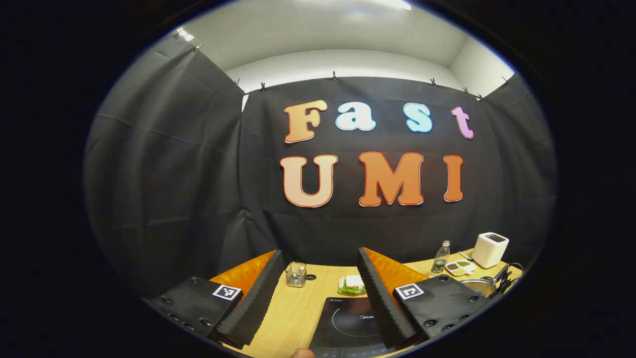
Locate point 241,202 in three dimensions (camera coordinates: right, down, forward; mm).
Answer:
(-462, 145, 882)

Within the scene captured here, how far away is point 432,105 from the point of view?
0.730 metres

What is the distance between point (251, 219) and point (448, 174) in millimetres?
1221

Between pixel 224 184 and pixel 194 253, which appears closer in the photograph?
pixel 194 253

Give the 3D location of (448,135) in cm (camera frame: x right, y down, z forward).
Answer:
(81.5, -32.3, 70.1)

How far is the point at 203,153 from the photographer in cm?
61.4

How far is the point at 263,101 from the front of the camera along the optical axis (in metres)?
0.962

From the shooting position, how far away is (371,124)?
32.11 inches

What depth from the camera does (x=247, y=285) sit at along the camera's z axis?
0.246ft

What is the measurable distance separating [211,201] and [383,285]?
2.666ft

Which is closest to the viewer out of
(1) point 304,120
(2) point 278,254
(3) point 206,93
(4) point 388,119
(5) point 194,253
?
(2) point 278,254

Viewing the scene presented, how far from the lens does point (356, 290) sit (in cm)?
43.8

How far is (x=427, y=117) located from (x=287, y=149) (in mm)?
901

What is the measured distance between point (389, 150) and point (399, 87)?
22.34 inches

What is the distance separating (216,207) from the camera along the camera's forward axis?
684 millimetres

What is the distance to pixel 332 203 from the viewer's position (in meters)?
0.822

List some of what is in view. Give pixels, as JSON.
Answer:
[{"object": "bright ceiling lamp", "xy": [399, 4]}]

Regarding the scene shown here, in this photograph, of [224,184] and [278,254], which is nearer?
[278,254]
